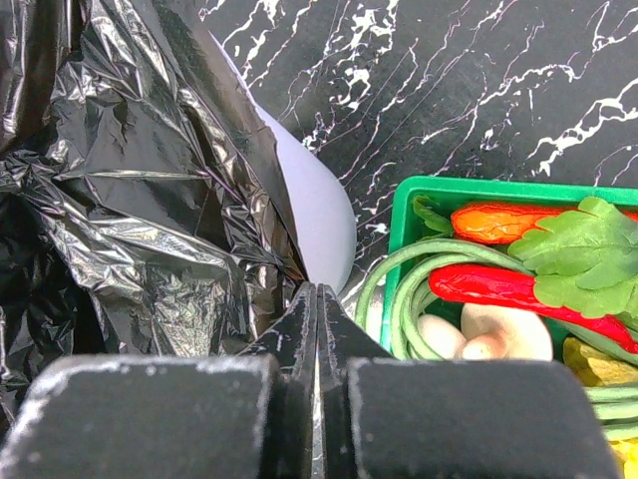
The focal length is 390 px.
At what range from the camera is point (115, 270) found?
0.197m

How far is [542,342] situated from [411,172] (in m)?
0.186

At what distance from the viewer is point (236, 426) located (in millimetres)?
36

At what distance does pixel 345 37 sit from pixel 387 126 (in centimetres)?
10.1

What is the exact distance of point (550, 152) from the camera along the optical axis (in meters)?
0.343

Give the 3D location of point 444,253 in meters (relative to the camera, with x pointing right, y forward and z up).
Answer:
(0.100, 0.324, -0.009)

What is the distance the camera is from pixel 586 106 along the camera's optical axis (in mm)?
334

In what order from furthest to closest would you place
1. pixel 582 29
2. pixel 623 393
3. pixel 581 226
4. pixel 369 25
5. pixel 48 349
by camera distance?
1. pixel 369 25
2. pixel 582 29
3. pixel 581 226
4. pixel 623 393
5. pixel 48 349

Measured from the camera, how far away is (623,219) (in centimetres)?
27.2

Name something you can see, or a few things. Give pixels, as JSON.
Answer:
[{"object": "bin", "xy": [324, 221]}]

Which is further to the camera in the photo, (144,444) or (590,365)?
(590,365)

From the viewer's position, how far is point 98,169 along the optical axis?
0.188 meters

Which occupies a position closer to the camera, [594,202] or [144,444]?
[144,444]

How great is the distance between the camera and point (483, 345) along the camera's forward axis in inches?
11.82

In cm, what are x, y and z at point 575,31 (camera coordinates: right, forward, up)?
(21.8, 33.3, 18.3)

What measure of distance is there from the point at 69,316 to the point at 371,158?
284 mm

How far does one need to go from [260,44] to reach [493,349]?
14.69 inches

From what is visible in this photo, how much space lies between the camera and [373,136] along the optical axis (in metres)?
0.386
